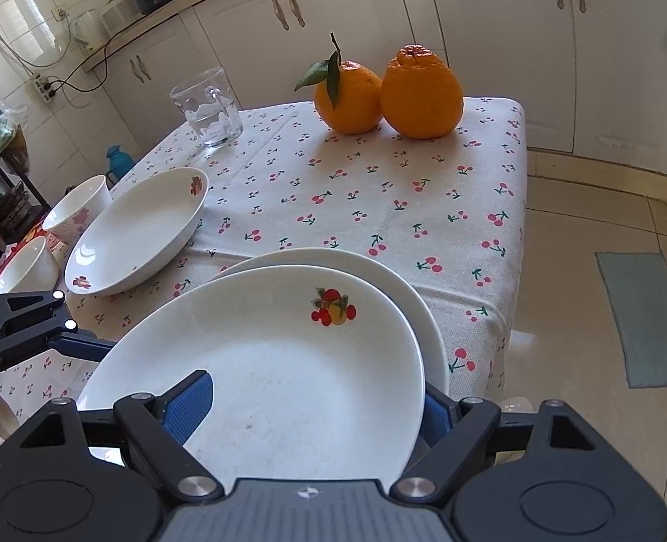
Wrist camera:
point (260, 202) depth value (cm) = 34.2
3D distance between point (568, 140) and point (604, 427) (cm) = 80.7
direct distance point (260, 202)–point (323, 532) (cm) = 32.3
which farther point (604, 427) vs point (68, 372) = point (604, 427)
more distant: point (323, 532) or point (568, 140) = point (568, 140)
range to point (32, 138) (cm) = 126.0
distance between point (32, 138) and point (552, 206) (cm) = 215.3
